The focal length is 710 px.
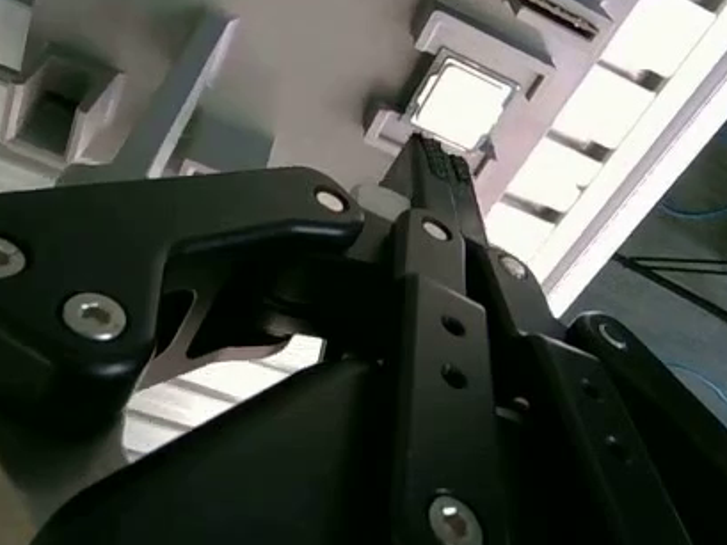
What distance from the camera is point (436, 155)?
160mm

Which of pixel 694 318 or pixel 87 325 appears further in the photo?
pixel 694 318

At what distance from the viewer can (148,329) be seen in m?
0.076

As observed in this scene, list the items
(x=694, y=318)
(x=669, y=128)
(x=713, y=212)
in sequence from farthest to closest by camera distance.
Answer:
1. (x=694, y=318)
2. (x=713, y=212)
3. (x=669, y=128)

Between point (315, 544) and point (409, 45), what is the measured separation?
251mm

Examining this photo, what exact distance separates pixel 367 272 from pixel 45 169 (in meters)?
0.275

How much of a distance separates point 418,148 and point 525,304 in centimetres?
5.6

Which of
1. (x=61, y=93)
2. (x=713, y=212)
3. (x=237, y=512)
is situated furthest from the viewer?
(x=713, y=212)

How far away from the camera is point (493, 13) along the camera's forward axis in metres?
0.276

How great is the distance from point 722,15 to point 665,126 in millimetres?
54

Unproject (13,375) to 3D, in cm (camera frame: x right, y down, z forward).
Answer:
(-3.5, 1.0, 7.1)

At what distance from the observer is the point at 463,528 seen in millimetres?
66

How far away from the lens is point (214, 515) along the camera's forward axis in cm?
6.4

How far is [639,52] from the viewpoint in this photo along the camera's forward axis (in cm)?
29.2

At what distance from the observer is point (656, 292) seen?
1.509 metres

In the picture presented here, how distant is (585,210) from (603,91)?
0.064 metres

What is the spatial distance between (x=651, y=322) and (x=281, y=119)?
1444mm

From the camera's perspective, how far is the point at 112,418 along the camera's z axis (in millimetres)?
76

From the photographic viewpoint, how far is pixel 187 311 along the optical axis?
99mm

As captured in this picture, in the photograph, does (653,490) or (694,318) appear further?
(694,318)

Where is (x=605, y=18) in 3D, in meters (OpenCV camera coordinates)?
(0.090, -0.094, 0.253)

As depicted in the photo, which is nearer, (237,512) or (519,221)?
(237,512)

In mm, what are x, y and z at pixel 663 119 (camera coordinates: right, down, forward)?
(136, -69, 311)
